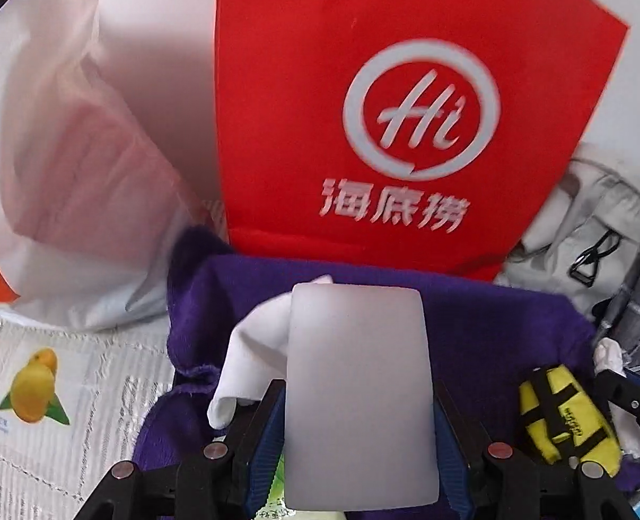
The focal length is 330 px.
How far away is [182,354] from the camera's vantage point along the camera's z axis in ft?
0.578

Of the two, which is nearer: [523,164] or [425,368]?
[425,368]

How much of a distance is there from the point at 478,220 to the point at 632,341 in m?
0.195

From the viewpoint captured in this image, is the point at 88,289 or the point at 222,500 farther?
the point at 88,289

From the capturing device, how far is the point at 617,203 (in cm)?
19.2

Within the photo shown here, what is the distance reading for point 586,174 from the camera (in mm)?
193

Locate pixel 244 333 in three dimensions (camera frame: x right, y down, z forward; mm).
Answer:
(-36, 34, 149)

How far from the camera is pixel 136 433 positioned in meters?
0.169

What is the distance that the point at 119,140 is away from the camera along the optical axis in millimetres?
155

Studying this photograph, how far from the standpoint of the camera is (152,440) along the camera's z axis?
13.4 centimetres

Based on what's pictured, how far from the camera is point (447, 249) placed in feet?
0.747

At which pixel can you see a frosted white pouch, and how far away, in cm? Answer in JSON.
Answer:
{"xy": [361, 398], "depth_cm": 10.4}

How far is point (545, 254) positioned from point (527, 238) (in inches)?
1.19

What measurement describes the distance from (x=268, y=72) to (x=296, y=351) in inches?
5.29

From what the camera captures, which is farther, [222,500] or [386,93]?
[386,93]

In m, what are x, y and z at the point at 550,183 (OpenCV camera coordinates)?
(0.155, -0.059, 0.180)

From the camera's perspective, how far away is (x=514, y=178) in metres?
0.181
